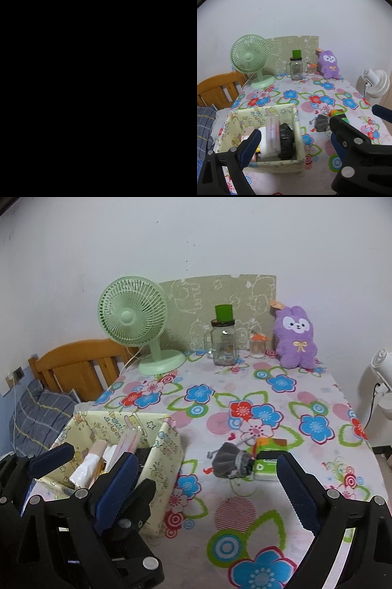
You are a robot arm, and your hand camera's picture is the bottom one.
The grey drawstring pouch at 233,464 — depth? Use millimetres.
258 millimeters, roughly.
Determine whether the grey drawstring pouch at 233,464 is wider than 100 millimeters.
no
Report the point-to-point distance between the grey drawstring pouch at 233,464 and the tabletop at 313,468. Use millimetres.
About 141 millimeters, straight-line.
please estimate depth for the tabletop at 313,468
Use millimetres.
The tabletop at 313,468 sits about 259 millimeters away.
